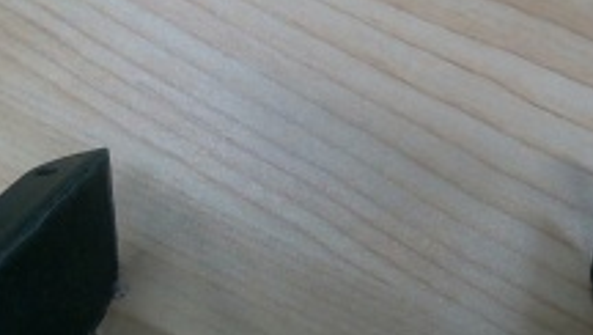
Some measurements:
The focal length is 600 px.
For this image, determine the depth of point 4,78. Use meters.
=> 0.121
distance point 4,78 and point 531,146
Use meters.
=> 0.105
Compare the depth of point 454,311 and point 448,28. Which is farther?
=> point 448,28
